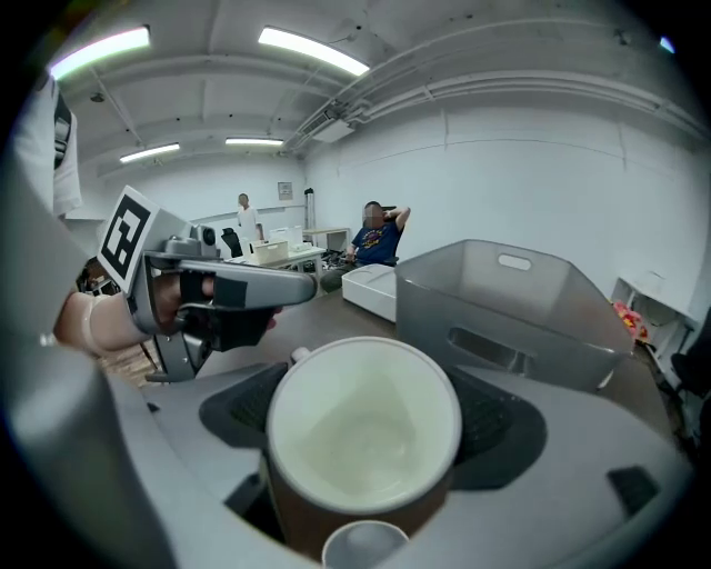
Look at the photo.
[request] Order point column 370, row 170 and the basket at column 506, row 306 by distance to the camera: which is closest?
[reply] The basket at column 506, row 306
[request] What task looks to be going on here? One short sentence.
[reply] Someone seems to be using hand-held grippers to pick up or move a mug at a table.
[request] From the camera's point of view, is the mug at column 361, row 439 more than 0.04 meters away? Answer yes or no.
[reply] Yes
[request] Find the distance between point column 474, row 151 and the camera. [meters]
[reply] Roughly 1.64 meters
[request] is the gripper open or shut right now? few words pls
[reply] Partly open, jaws around an object
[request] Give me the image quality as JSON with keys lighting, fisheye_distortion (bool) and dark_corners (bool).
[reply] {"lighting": "indoor, overhead tube lights", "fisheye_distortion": true, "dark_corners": true}
